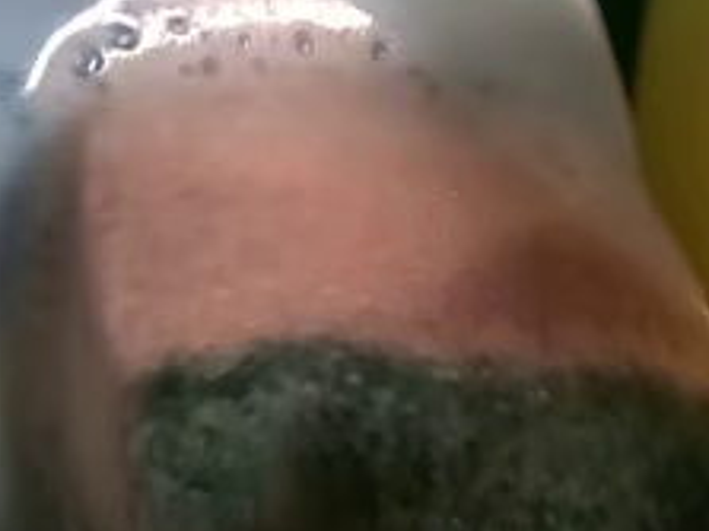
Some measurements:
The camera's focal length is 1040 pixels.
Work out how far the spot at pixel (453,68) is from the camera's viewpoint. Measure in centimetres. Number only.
10.6
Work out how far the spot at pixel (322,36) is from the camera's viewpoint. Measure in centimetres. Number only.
10.1
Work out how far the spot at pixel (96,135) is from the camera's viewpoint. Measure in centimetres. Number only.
9.2
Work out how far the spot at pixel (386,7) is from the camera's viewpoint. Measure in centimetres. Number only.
10.1
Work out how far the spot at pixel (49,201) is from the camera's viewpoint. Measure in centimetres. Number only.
9.4
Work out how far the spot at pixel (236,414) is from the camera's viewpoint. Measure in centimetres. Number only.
7.8
